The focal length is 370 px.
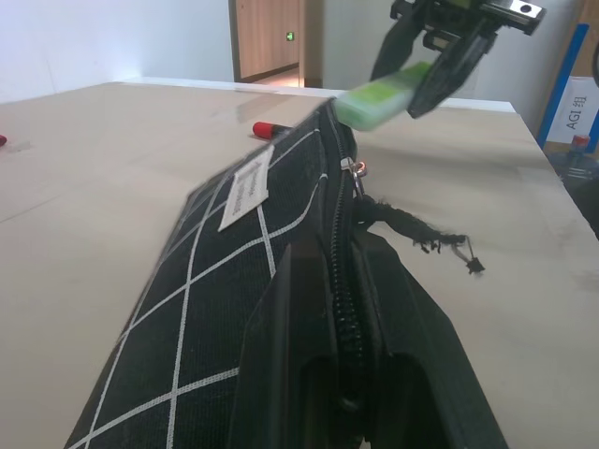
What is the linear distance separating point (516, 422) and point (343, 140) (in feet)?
0.388

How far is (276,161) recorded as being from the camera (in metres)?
0.163

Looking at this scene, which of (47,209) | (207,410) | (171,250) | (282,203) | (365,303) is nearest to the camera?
(365,303)

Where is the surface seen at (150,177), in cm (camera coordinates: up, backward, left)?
(4.3, -33.2, 13.4)

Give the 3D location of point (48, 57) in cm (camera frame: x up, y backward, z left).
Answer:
(33.3, -73.0, 50.0)

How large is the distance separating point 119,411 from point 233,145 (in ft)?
1.089

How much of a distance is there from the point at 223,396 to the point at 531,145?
0.437 meters

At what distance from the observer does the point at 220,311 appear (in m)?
0.115

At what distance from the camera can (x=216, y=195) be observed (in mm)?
190

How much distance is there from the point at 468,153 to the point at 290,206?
31.0 centimetres

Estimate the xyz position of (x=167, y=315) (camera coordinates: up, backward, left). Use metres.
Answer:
(-0.032, -0.132, 0.048)

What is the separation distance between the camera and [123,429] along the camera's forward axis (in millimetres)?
105

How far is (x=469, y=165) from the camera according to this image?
35.1 cm

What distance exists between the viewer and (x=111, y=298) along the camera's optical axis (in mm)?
191

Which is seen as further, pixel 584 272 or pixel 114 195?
pixel 114 195

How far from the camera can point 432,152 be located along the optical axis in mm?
380

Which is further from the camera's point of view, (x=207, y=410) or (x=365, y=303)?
(x=207, y=410)

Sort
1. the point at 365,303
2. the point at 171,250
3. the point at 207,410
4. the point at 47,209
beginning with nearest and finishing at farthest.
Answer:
the point at 365,303
the point at 207,410
the point at 171,250
the point at 47,209

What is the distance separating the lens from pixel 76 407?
0.137 metres

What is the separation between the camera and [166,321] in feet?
0.427

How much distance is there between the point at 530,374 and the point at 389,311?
4.86 inches

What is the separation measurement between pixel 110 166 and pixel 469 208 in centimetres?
32.1
